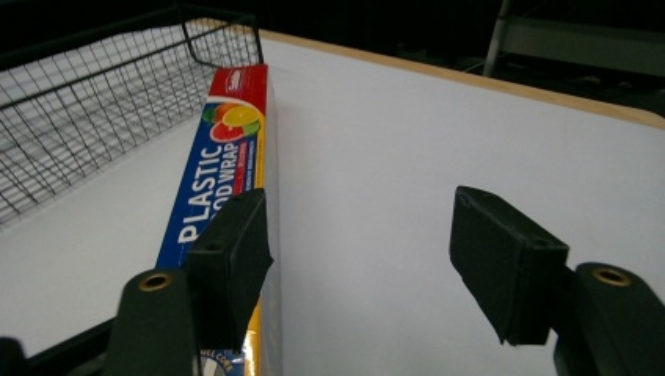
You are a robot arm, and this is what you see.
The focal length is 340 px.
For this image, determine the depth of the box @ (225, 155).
roughly 8.8 in
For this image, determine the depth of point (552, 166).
roughly 11.3 in
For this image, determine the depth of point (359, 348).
roughly 7.4 in
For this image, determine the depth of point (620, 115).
roughly 13.5 in
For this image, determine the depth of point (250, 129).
roughly 9.7 in
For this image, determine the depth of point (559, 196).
roughly 10.3 in
